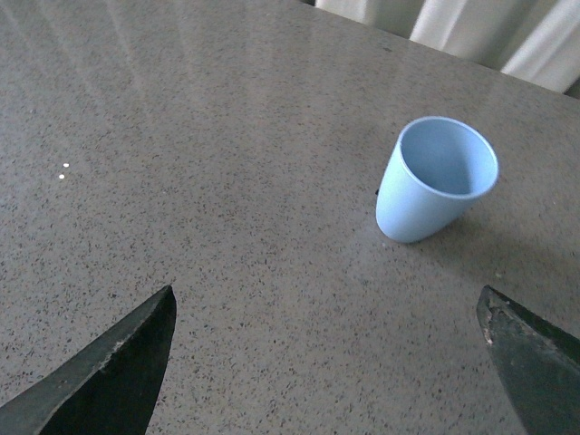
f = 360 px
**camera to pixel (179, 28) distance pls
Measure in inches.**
19.7 inches

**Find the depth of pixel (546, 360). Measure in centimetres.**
7.7 centimetres

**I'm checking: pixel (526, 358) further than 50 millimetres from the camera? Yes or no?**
yes

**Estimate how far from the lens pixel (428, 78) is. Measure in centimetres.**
48.1 centimetres

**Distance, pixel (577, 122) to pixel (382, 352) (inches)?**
16.0 inches

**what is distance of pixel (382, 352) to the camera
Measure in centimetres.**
29.0 centimetres

